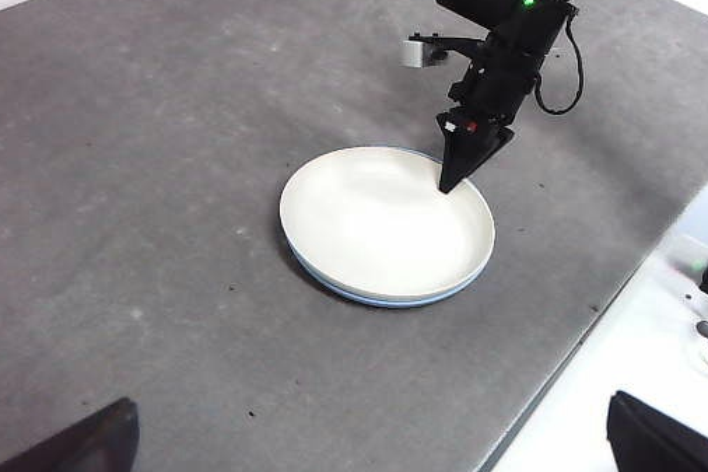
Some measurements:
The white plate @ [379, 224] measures 8 in across.
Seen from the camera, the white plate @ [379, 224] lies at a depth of 24 in.
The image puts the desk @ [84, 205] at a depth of 24 in.
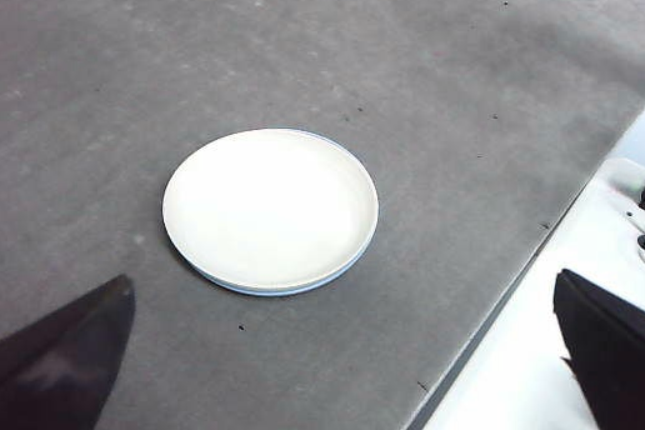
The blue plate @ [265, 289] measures 8 in across.
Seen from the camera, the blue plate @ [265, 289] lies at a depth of 20 in.
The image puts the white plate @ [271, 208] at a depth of 23 in.
